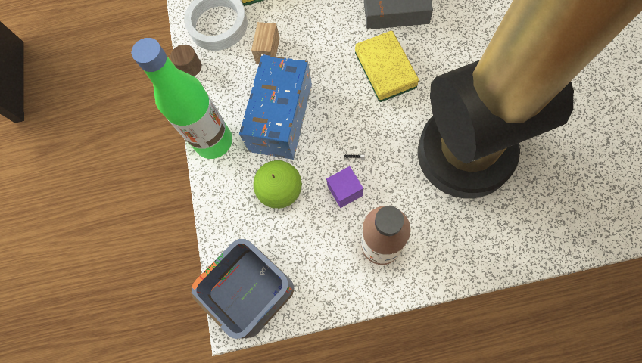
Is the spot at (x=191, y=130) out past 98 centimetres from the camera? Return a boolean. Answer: False
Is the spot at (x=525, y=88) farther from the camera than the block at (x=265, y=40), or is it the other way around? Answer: The block at (x=265, y=40)
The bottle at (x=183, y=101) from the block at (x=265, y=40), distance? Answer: 21.6 centimetres
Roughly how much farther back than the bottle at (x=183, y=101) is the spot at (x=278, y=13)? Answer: 22.0 centimetres
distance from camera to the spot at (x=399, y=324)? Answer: 143.3 centimetres
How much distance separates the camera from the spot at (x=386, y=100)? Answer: 67.9 centimetres
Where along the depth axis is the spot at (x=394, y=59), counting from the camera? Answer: 67.3 centimetres
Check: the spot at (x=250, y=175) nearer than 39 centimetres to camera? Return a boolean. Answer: False
